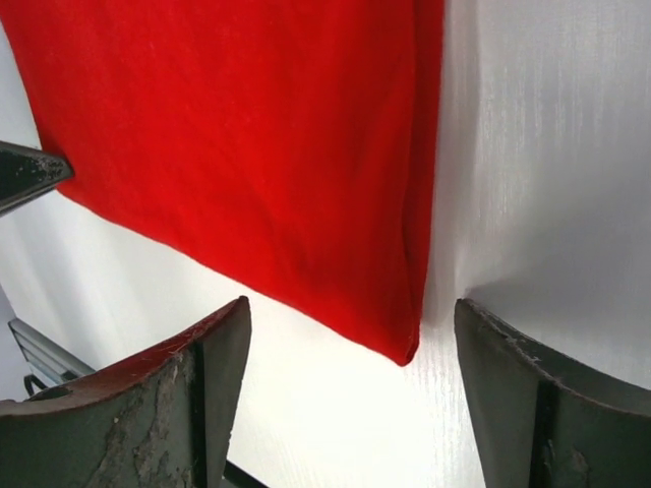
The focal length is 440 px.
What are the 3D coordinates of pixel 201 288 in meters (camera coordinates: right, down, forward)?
(-0.070, 0.025, 0.259)

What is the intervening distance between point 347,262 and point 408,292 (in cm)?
2.5

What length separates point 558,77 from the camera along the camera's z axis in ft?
0.328

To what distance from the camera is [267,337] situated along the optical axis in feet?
0.765

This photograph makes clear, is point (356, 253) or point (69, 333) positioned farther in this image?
point (69, 333)

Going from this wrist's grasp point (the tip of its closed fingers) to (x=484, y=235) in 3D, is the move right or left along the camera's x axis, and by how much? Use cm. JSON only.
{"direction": "right", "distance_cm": 3.8}

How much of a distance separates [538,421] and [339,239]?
9.6cm

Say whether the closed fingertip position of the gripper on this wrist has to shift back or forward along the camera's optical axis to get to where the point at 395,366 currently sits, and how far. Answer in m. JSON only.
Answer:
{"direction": "forward", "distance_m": 0.029}

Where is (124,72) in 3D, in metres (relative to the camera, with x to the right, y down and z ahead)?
(-0.094, -0.081, 0.215)

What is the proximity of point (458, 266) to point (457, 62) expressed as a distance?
6.1 centimetres

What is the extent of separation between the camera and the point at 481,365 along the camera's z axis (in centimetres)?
11.2

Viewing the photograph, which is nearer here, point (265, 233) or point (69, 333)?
point (265, 233)

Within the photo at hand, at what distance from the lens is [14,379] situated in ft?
2.445

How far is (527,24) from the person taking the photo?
0.100m

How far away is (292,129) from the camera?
0.156m

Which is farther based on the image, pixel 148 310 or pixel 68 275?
pixel 68 275

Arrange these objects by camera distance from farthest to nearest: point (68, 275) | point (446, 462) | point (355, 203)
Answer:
1. point (68, 275)
2. point (446, 462)
3. point (355, 203)

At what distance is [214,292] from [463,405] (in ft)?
0.490

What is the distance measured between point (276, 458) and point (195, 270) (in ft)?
0.438

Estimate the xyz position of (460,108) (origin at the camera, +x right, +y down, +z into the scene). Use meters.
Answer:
(0.037, -0.038, 0.119)

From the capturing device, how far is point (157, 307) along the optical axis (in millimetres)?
314

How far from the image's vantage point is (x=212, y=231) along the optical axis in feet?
0.710

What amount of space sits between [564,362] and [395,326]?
0.075 metres

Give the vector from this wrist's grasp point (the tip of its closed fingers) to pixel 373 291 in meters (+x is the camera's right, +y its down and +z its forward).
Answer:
(0.008, -0.005, 0.007)

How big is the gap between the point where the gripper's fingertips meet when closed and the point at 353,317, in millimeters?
21

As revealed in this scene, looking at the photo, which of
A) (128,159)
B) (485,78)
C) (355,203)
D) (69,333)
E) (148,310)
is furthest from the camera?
(69,333)

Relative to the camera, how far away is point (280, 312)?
8.57 inches
